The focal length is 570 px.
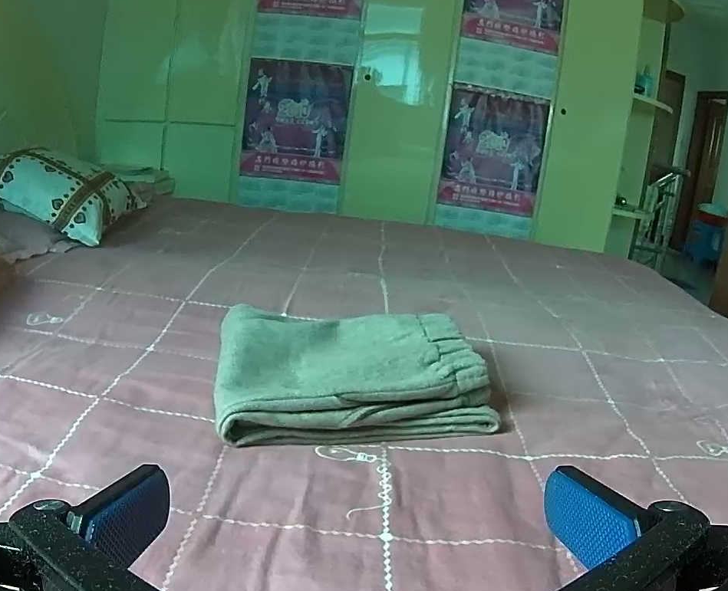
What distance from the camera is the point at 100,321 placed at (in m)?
0.726

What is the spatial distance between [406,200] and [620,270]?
2.963 ft

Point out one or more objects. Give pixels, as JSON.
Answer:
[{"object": "folded pants", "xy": [350, 374]}]

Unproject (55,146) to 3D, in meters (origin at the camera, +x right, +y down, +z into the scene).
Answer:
(-0.954, -0.480, 1.580)

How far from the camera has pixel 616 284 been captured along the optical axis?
1.276 metres

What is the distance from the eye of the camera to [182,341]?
0.702m

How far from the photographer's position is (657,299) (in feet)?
3.930

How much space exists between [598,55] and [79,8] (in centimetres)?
185.9

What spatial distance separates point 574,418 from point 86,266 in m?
0.784

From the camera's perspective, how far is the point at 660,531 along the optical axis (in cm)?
8.3

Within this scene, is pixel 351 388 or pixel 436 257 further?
pixel 436 257

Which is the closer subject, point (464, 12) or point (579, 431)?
point (579, 431)

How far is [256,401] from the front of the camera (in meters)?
0.518

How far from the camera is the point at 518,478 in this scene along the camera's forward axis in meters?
0.509

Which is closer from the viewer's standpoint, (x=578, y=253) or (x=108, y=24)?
(x=578, y=253)

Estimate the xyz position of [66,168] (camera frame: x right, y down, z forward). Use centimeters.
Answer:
(-62.1, -27.6, 108.2)

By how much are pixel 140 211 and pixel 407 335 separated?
94.4 centimetres

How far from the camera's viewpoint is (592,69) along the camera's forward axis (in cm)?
196.2
